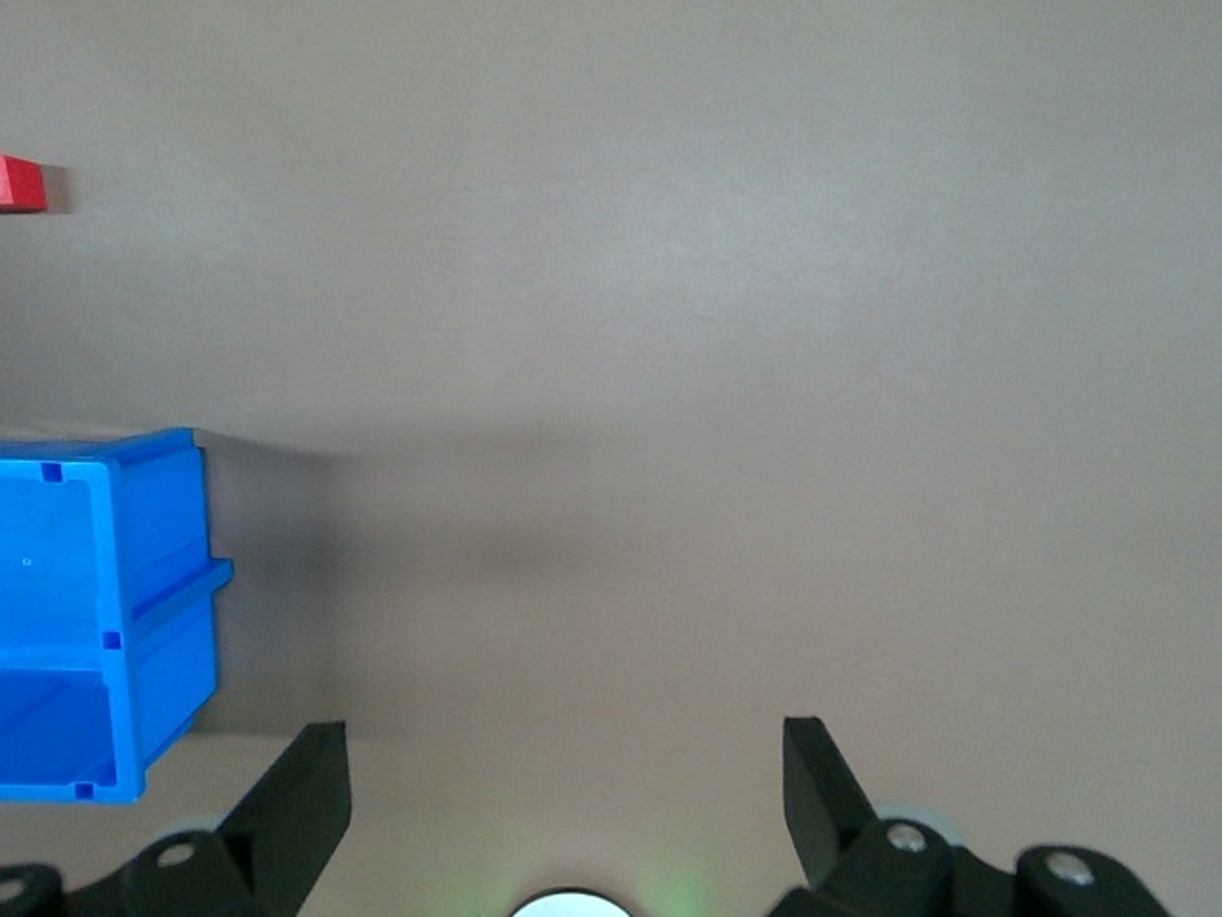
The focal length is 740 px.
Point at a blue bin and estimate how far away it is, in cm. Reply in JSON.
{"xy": [111, 577], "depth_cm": 48.3}
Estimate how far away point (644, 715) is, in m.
0.67
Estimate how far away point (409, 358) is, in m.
0.61
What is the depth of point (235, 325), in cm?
60.5
